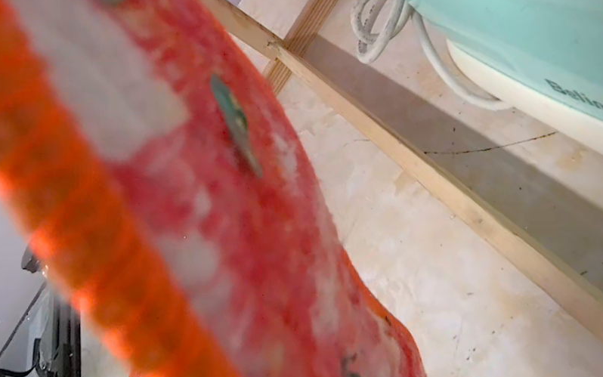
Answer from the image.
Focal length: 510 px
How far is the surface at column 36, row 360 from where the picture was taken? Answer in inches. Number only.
29.5
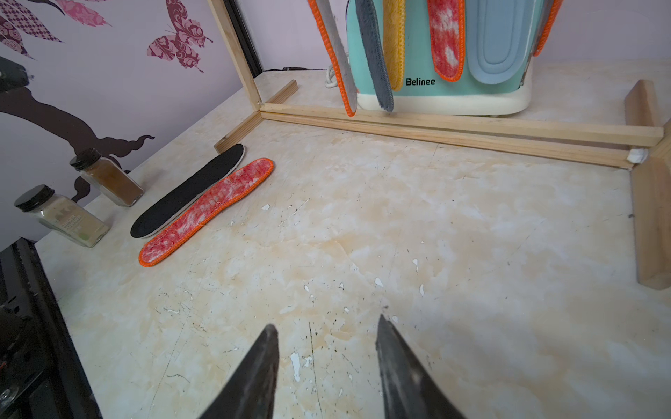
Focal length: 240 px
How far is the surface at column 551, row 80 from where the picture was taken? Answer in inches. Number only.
14.7
